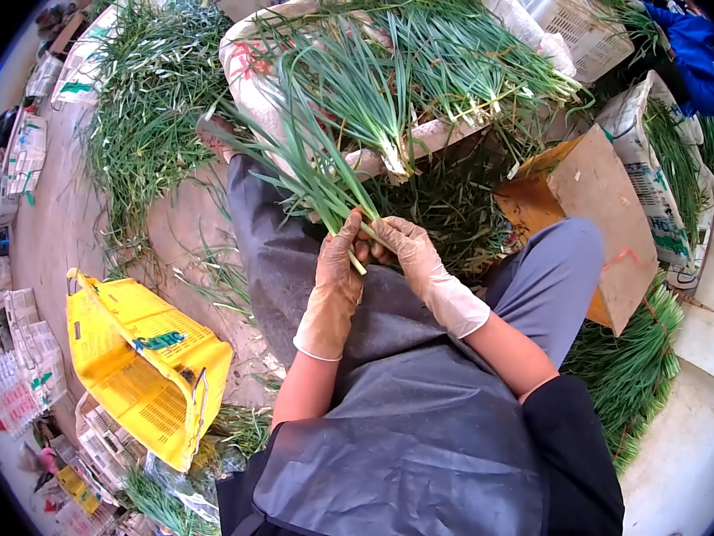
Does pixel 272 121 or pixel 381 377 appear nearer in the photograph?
pixel 381 377

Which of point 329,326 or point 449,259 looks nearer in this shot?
point 329,326

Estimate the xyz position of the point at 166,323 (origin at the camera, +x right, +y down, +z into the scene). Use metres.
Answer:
(-0.639, 0.179, 0.742)

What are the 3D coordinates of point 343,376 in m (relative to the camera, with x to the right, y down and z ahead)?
(-0.022, 0.168, 0.402)

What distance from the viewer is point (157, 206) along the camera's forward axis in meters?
0.839

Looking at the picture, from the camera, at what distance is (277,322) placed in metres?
0.446

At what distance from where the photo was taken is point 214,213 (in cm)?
83.5

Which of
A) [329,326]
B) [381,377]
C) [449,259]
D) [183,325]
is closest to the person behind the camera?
[381,377]

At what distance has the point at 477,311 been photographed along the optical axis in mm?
326

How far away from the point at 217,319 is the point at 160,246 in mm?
376

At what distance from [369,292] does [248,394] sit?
0.778m

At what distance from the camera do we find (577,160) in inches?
16.66

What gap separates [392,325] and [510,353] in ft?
0.561

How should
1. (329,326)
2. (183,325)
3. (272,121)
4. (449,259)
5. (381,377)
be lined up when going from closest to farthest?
1. (381,377)
2. (329,326)
3. (272,121)
4. (449,259)
5. (183,325)

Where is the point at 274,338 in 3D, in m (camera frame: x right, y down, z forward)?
(-0.145, 0.123, 0.452)

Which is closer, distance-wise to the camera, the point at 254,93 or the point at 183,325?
the point at 254,93

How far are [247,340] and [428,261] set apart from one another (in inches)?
30.51

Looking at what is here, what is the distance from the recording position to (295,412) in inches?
13.65

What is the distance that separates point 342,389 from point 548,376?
0.319 meters

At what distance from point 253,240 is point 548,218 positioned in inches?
26.02

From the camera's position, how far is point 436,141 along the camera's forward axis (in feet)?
1.377

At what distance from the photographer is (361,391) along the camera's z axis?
327 millimetres

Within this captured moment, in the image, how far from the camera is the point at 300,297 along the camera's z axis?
0.426 m
